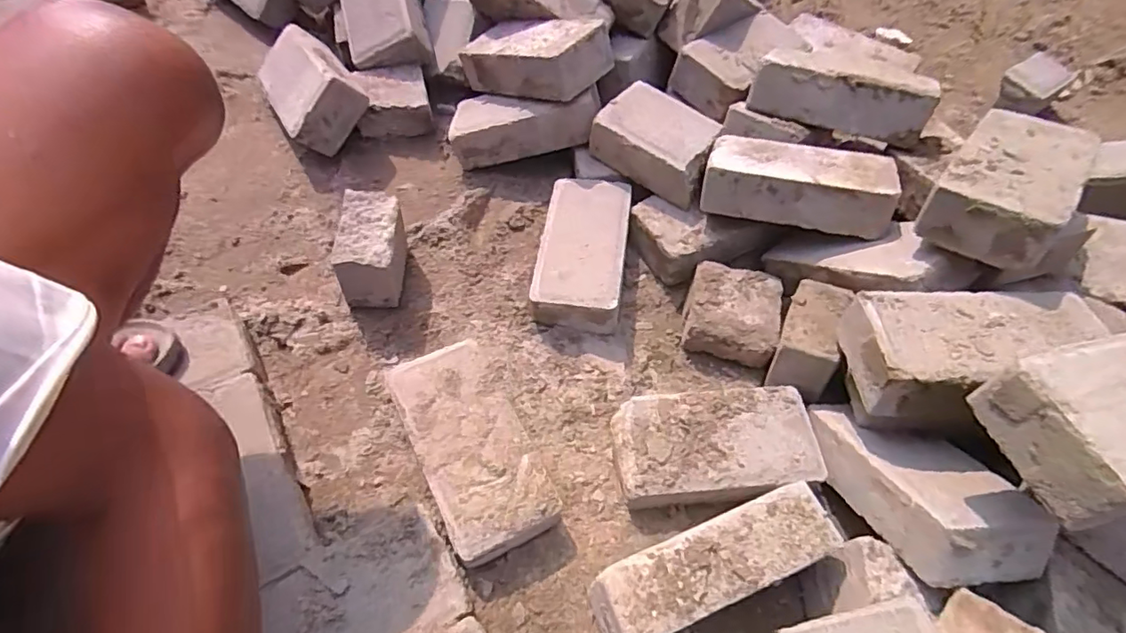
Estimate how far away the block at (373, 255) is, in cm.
67.1
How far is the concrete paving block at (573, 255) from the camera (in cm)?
71.6
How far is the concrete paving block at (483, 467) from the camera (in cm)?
56.7
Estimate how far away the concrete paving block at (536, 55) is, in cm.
77.3
